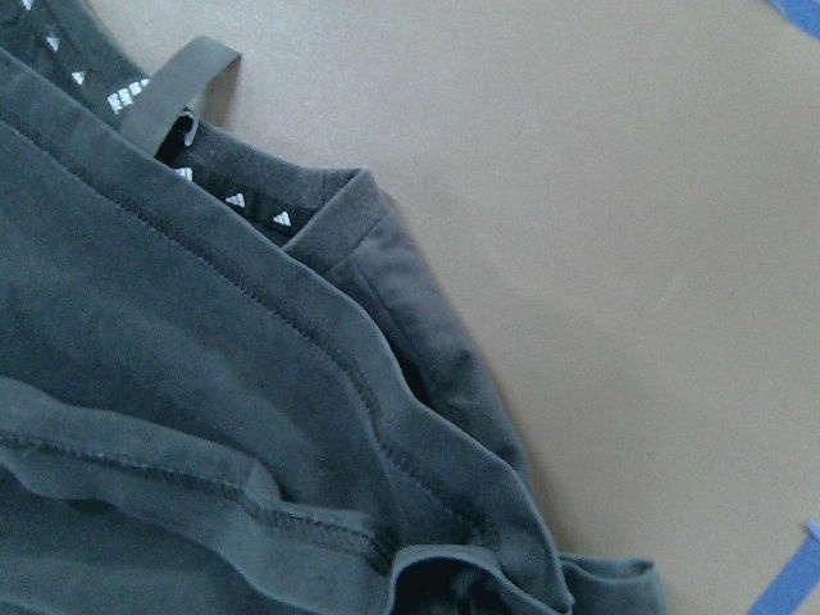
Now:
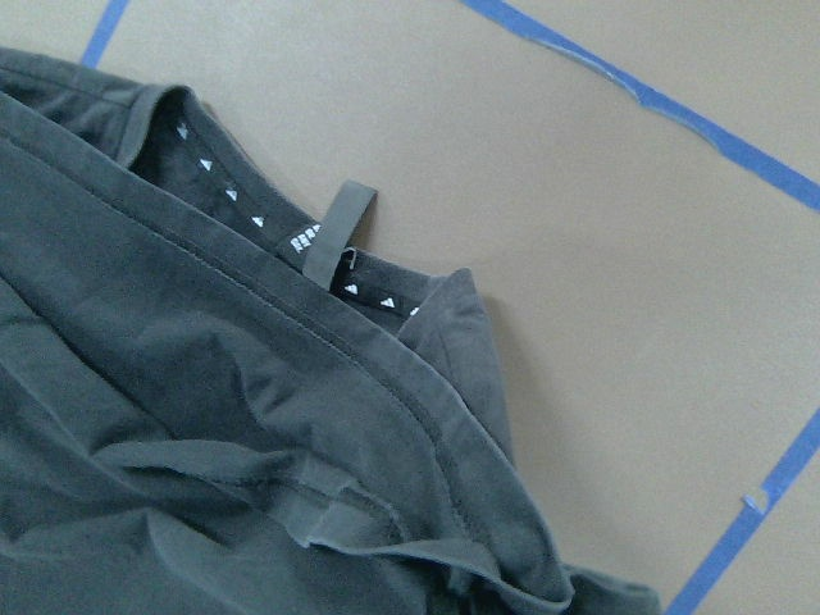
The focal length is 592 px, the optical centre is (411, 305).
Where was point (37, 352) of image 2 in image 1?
out of view
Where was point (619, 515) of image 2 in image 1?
[623, 544]
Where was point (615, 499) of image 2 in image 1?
[618, 519]
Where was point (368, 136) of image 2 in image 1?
out of view
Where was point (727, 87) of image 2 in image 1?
out of view
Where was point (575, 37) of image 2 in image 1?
out of view
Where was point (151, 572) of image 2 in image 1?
out of view
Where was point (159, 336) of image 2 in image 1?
out of view
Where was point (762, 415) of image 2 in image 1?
out of view
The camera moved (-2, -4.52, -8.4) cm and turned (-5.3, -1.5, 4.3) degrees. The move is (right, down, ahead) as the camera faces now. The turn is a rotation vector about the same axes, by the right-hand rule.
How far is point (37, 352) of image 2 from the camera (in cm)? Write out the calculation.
Match in image 1: out of view, so can't triangulate
Depth ~ 28.2 cm
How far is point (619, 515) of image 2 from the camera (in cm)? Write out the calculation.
Match in image 1: (623, 544)
Lens distortion: small
With the camera's turn undone = (623, 544) rotated by (5.3, 1.5, -4.3) degrees = (649, 468)
Disparity in y = 468 - 515 = -47 px
Pixels from centre = 468 - 305 = 163 px
Depth = (focal length * move down - pixels from centre * move ahead) / disparity = (592 * (-4.52) - 163 * (-8.4)) / (-47) = (-2675.84 - (-1369.2)) / (-47) = -1306.64 / (-47) = 27.8 cm
